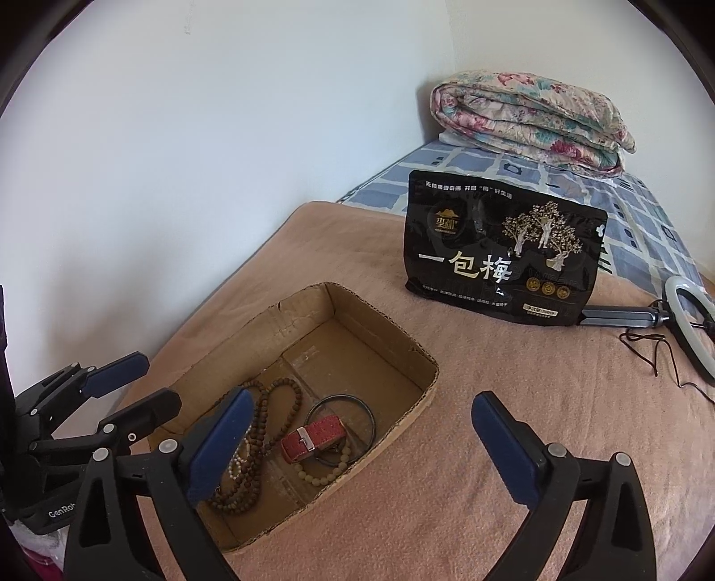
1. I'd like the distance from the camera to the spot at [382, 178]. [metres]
The camera is separated from the spot at [382, 178] by 0.671 metres.
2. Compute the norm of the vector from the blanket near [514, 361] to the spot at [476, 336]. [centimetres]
The spot at [476, 336] lies at a distance from the blanket near [514, 361] of about 5.5 centimetres.
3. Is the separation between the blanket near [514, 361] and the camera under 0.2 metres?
no
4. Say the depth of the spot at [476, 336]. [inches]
Measured from the camera, the spot at [476, 336] is 11.7 inches away.
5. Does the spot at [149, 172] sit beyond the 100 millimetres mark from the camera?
yes
